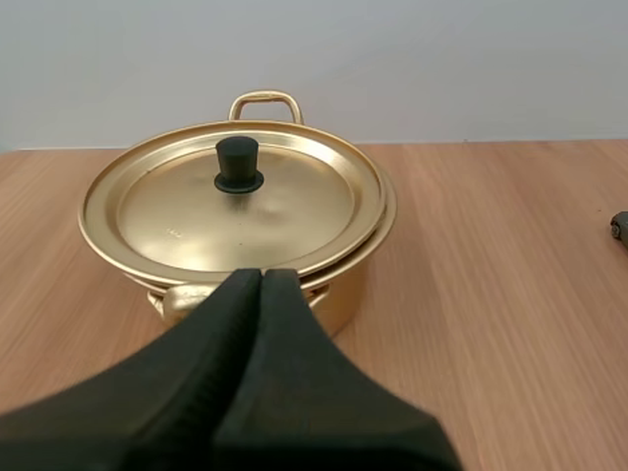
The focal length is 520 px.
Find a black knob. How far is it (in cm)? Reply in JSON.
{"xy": [239, 177], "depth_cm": 28.9}
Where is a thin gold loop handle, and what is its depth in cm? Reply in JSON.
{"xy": [256, 97], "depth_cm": 39.4}
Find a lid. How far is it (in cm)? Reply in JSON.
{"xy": [206, 201], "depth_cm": 28.4}
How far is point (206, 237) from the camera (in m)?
0.255
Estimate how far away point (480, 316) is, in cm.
30.0
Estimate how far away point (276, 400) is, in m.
0.061
